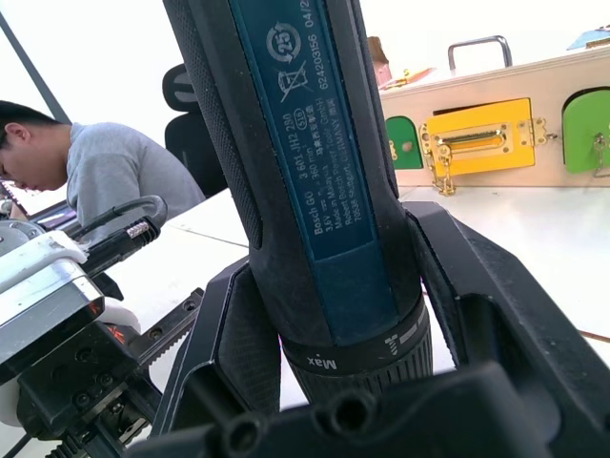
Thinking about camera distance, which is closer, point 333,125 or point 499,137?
point 333,125

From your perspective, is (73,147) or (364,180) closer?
(364,180)

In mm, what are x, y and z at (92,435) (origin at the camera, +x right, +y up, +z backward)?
(-69, -68, -120)

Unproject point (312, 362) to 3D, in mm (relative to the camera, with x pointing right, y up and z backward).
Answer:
(2, -29, -80)

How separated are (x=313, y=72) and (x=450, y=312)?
45 mm

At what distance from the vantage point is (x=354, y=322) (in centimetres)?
7.5

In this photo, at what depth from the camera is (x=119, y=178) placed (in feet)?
2.838

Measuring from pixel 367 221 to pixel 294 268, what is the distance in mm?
16

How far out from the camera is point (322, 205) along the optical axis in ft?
0.217

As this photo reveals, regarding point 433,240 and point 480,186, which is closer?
point 433,240

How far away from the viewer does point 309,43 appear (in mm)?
59

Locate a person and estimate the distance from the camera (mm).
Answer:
[81,172], 858 mm

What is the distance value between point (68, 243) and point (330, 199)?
11.0cm

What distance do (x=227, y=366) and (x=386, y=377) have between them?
0.123 ft

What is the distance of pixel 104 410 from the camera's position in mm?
120

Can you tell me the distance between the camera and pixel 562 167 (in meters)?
0.341

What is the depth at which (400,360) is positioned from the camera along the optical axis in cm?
8.1

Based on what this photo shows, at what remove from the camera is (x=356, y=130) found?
6.4 centimetres
